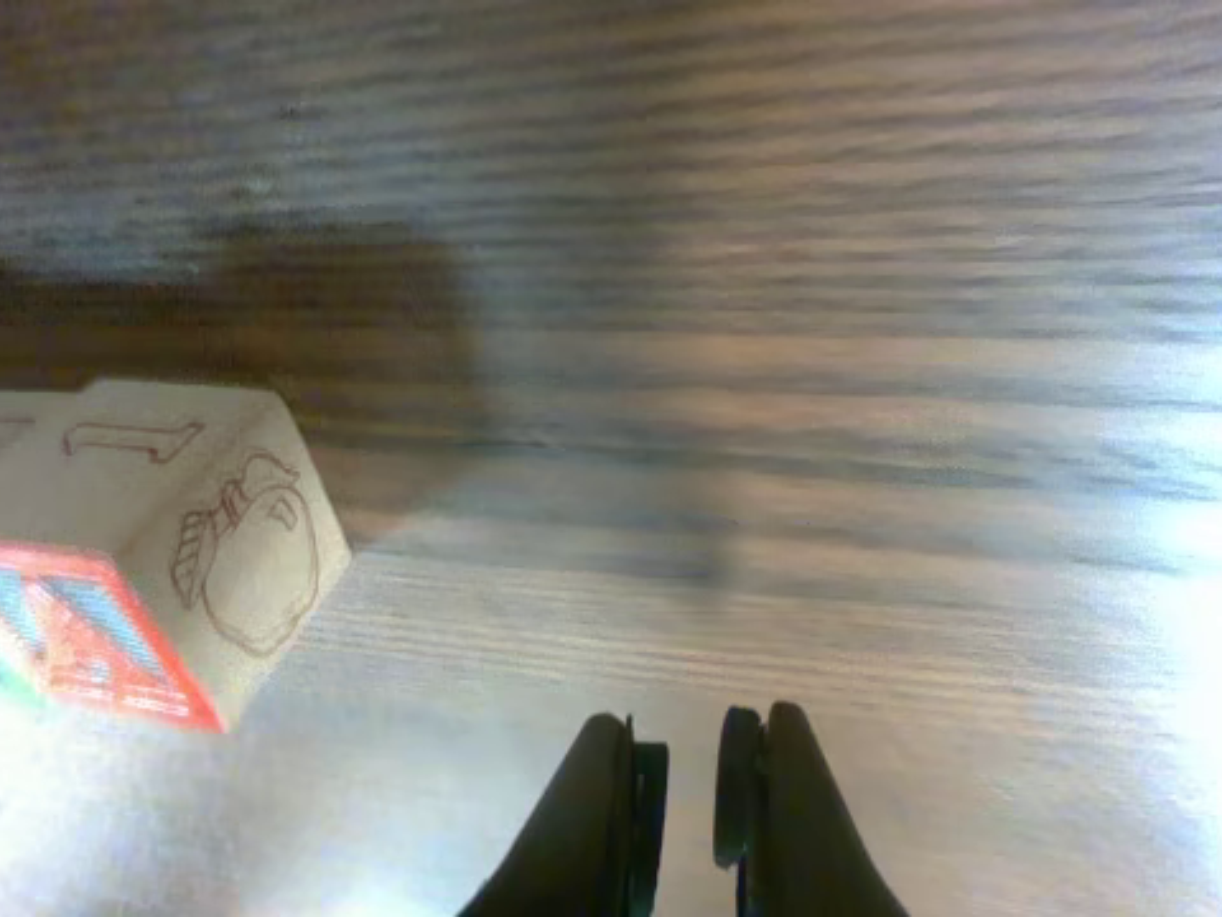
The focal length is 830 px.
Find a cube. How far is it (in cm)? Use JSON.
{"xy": [141, 538], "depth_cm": 8.5}
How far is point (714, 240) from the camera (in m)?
0.076
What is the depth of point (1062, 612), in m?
0.093
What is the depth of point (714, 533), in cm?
9.9
